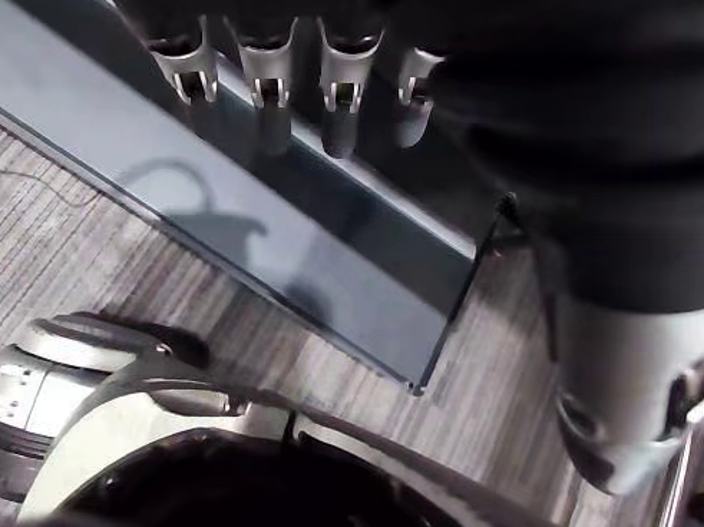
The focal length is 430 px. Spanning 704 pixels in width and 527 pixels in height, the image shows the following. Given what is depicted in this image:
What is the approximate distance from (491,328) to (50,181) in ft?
2.45

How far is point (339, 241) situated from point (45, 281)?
36.6cm

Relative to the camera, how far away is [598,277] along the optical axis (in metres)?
0.08

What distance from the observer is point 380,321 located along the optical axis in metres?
0.58

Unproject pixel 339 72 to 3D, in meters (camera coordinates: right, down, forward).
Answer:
(-0.004, -0.058, 0.130)

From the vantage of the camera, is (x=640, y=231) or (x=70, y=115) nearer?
(x=640, y=231)

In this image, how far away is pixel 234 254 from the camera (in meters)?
0.49

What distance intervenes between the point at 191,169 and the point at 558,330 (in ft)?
1.50

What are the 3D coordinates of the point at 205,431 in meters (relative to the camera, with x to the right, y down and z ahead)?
(-0.051, 0.058, 0.150)

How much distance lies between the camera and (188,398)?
0.16 meters

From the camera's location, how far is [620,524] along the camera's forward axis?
3.123 feet

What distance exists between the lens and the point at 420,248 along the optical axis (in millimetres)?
614

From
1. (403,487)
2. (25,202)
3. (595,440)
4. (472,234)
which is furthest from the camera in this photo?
(472,234)

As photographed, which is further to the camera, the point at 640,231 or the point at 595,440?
the point at 595,440

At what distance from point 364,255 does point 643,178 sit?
510 millimetres

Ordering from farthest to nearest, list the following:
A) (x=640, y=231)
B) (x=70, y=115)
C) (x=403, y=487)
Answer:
1. (x=70, y=115)
2. (x=403, y=487)
3. (x=640, y=231)

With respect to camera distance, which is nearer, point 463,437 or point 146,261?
point 146,261

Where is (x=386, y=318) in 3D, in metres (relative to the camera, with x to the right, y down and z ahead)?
(0.045, 0.072, 0.580)

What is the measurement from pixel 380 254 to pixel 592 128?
0.52 meters

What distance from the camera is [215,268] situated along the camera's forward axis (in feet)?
2.00

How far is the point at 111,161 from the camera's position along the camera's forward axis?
1.433 feet

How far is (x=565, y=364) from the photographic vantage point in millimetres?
98

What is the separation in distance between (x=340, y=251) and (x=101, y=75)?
0.33 metres
